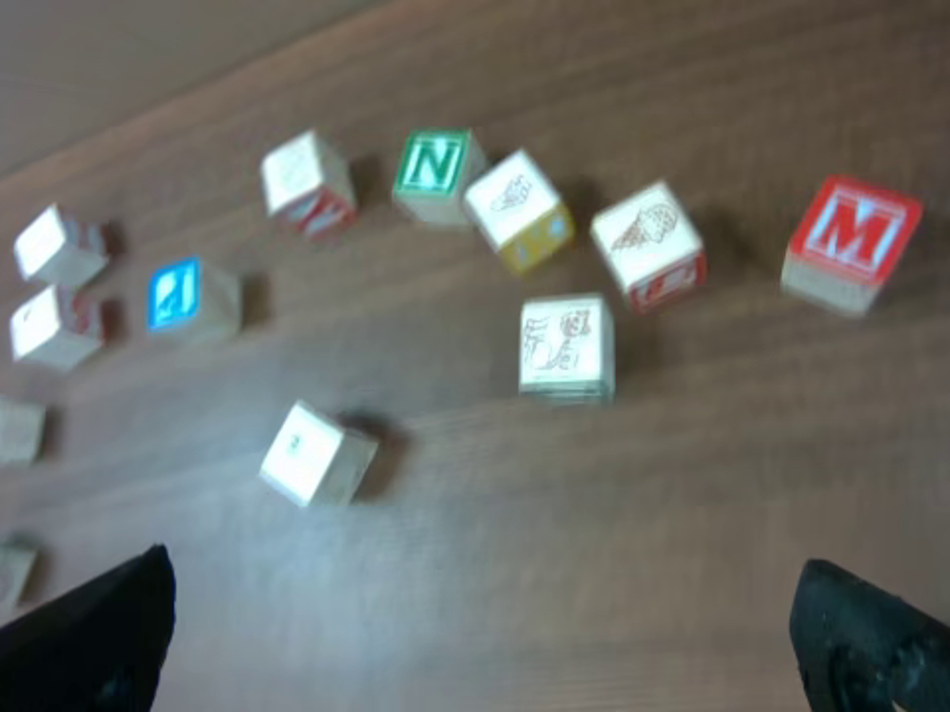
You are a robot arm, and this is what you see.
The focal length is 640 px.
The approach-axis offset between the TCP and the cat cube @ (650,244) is 6.0 inches.
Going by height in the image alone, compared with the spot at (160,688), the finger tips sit higher.
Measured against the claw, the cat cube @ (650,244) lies right.
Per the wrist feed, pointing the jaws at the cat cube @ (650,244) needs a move up.
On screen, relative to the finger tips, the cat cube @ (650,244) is higher.
